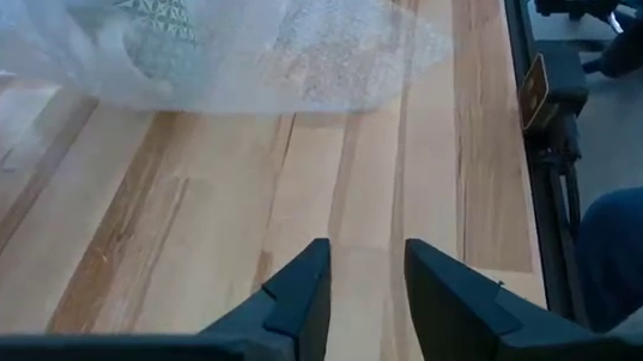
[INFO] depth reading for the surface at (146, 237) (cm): 29.1
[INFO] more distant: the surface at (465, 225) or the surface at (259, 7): surface at (259, 7)
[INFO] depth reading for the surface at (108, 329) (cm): 25.5
